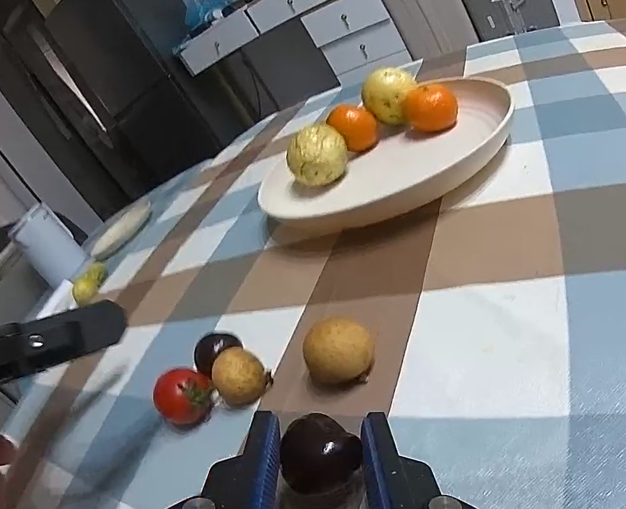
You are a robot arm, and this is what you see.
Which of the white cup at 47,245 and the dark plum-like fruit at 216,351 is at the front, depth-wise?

the dark plum-like fruit

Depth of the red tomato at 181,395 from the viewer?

19.6 cm

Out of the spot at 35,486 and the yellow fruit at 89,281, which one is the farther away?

the yellow fruit at 89,281

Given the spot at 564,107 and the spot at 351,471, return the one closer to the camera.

the spot at 351,471

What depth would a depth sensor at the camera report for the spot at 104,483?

19.9 cm

